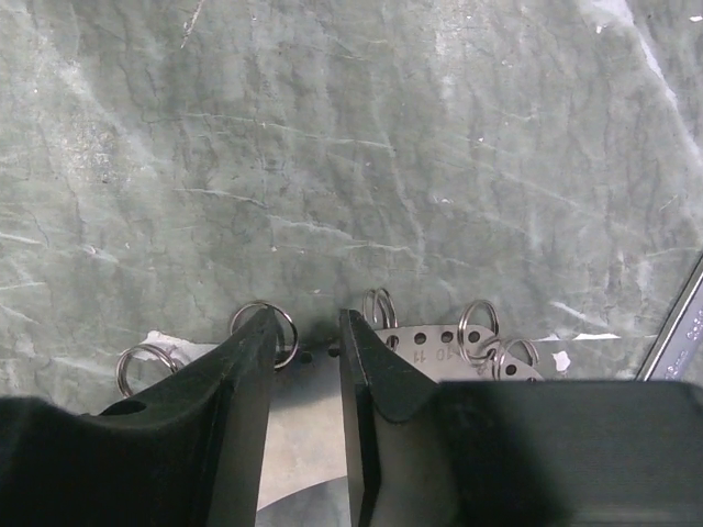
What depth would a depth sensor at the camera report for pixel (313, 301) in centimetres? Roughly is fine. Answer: 16cm
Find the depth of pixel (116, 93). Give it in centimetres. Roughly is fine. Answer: 14cm
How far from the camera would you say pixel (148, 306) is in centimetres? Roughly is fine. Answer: 15cm
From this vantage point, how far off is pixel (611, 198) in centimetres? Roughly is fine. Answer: 17cm
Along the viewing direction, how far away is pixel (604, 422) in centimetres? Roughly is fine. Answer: 3cm
